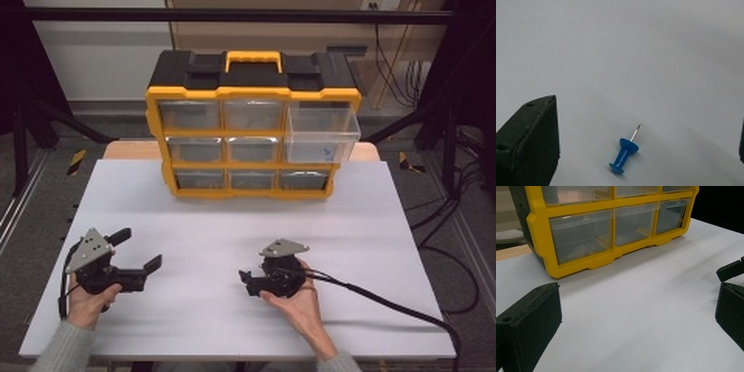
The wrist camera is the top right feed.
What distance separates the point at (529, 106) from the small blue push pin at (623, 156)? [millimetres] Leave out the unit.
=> 50
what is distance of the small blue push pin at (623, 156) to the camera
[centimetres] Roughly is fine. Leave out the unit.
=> 12
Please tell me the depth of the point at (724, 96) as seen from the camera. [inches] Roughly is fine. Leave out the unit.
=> 5
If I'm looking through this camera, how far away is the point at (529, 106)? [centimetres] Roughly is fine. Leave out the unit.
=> 9
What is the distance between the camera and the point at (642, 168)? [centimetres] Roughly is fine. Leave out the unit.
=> 12
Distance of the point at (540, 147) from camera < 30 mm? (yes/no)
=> No
